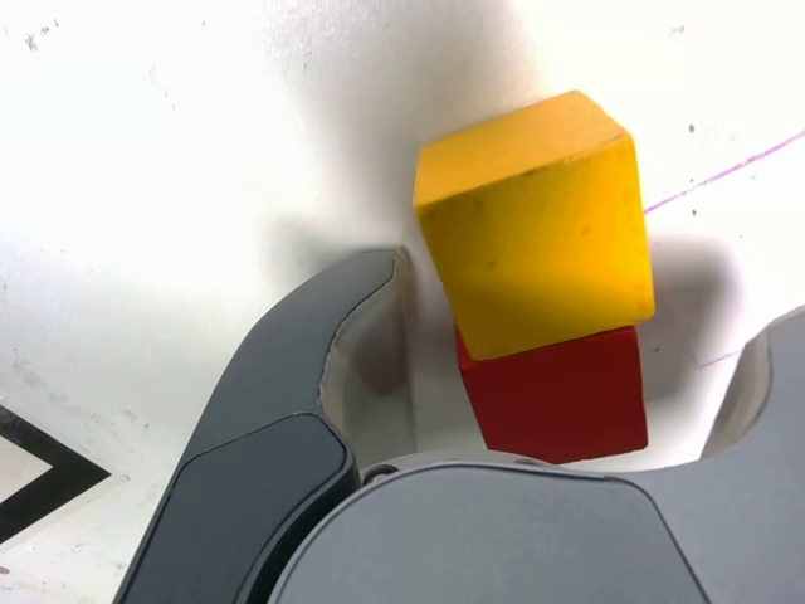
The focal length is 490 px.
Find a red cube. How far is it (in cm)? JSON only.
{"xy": [555, 389], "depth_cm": 11.4}
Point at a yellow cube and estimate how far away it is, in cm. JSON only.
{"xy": [533, 227], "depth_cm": 9.3}
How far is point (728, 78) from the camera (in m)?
0.111
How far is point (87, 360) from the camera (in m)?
0.174
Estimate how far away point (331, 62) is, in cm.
11.5
